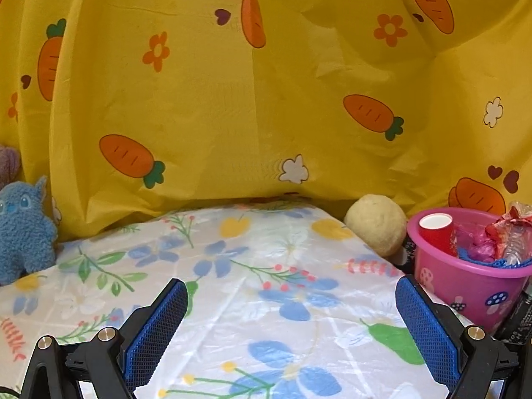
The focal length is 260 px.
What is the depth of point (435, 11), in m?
0.37
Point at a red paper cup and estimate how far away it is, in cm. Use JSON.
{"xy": [437, 227], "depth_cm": 30.8}
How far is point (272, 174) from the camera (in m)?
0.49
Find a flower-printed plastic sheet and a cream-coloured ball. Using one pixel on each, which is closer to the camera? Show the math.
Flower-printed plastic sheet: at (293, 330), depth ~ 27.1 cm
Cream-coloured ball: at (375, 219), depth ~ 50.7 cm
Compare the depths: 27.1 < 50.7
Answer: flower-printed plastic sheet
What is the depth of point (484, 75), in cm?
39.6
